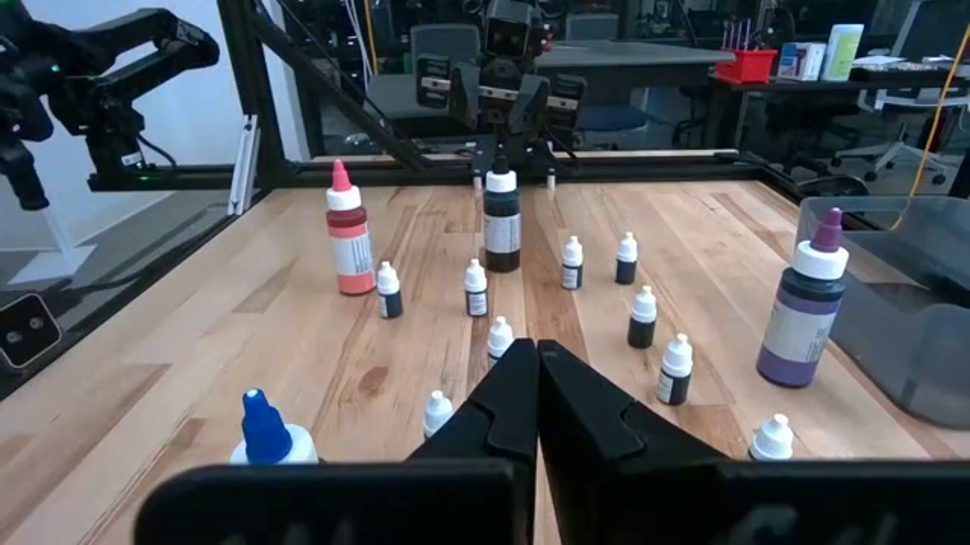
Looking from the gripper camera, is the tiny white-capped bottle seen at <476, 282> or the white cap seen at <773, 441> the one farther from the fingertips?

the tiny white-capped bottle

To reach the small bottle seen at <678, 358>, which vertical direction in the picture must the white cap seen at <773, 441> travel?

up

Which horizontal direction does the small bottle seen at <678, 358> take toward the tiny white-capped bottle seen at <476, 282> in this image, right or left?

left

